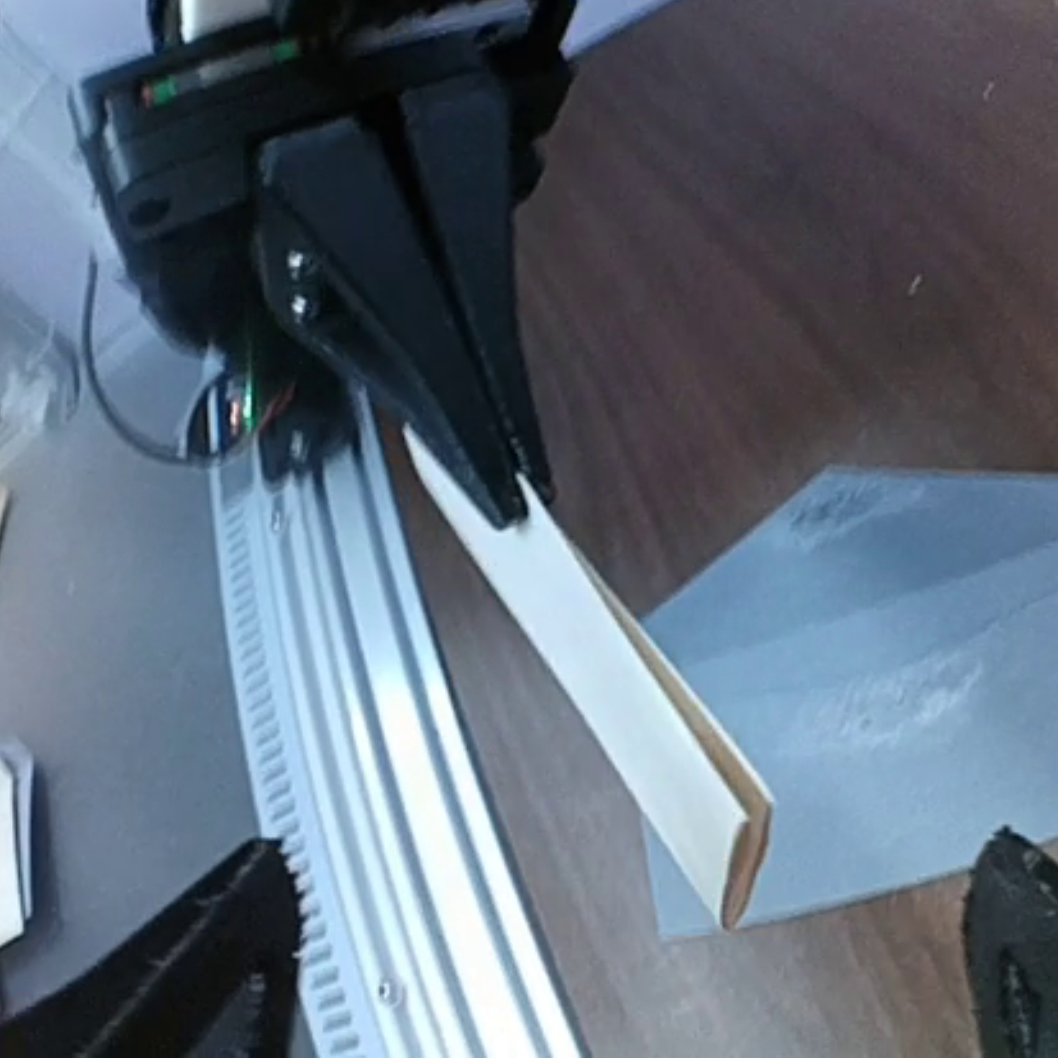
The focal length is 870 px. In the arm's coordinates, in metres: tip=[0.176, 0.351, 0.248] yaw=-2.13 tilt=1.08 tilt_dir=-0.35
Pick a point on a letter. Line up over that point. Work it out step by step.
Letter: at (610, 675)
Going straight down, the gripper lands at: (872, 942)
Offset right in the image ≈ -0.018 m
Offset up in the image ≈ 0.044 m
Image right, in the arm's axes = (cos(yaw), sin(yaw)) = (cos(-2.13), sin(-2.13)) = (-0.531, -0.848)
Image up, in the arm's axes = (-sin(yaw), cos(yaw)) = (0.848, -0.531)
Move = offset right × image right + offset up × image up = -0.018 × (-0.531, -0.848) + 0.044 × (0.848, -0.531) = (0.047, -0.008) m
New position = tip + move = (0.176, 0.351) + (0.047, -0.008) = (0.223, 0.343) m
Length of the move = √(0.047² + (-0.008)²) = 0.048 m
Lined up before moving (within 0.02 m)? 0.048 ≥ 0.02, so no
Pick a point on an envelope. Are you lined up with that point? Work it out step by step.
Envelope: at (956, 687)
Going straight down, the gripper lands at: (872, 942)
Offset right in the image ≈ 0.043 m
Offset up in the image ≈ 0.091 m
Image right, in the arm's axes = (cos(yaw), sin(yaw)) = (cos(-2.13), sin(-2.13)) = (-0.531, -0.848)
Image up, in the arm's axes = (-sin(yaw), cos(yaw)) = (0.848, -0.531)
Move = offset right × image right + offset up × image up = 0.043 × (-0.531, -0.848) + 0.091 × (0.848, -0.531) = (0.054, -0.085) m
New position = tip + move = (0.176, 0.351) + (0.054, -0.085) = (0.230, 0.266) m
Length of the move = √(0.054² + (-0.085)²) = 0.101 m
Lined up (within 0.02 m)? 0.101 ≥ 0.02, so no
